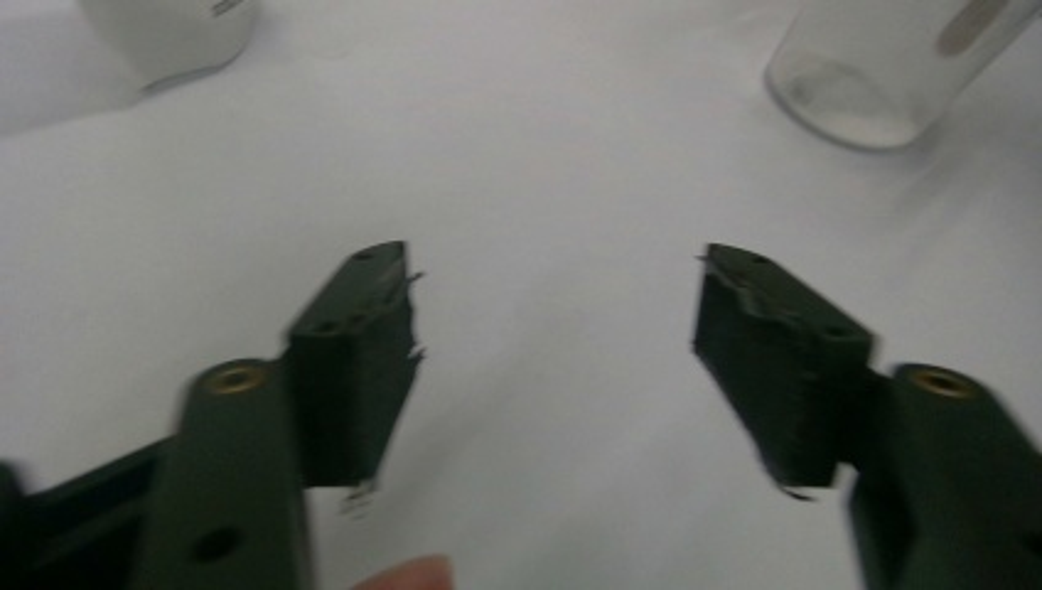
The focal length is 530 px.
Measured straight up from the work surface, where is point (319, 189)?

About 0.0 cm.

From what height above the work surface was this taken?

About 13.9 cm.

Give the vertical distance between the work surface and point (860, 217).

About 0.0 cm.

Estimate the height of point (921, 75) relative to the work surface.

About 4.2 cm.

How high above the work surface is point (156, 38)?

About 2.3 cm.

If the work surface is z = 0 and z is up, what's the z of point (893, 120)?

About 2.1 cm.

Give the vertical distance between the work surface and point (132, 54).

About 1.8 cm.

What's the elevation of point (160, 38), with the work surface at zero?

About 2.3 cm.

